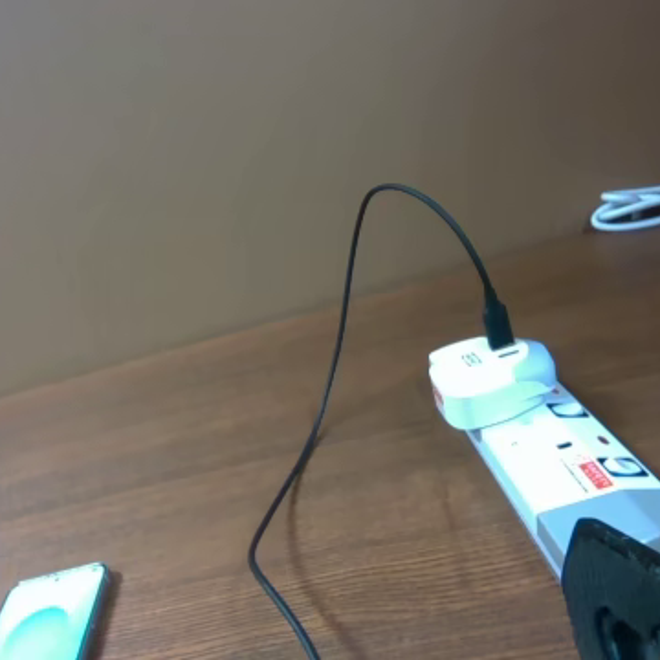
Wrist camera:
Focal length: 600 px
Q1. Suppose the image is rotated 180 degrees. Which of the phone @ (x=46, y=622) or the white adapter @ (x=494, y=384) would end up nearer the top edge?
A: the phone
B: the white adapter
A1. A

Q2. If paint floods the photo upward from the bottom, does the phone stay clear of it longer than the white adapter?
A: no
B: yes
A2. A

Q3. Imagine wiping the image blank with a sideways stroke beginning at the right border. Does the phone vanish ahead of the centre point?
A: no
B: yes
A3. A

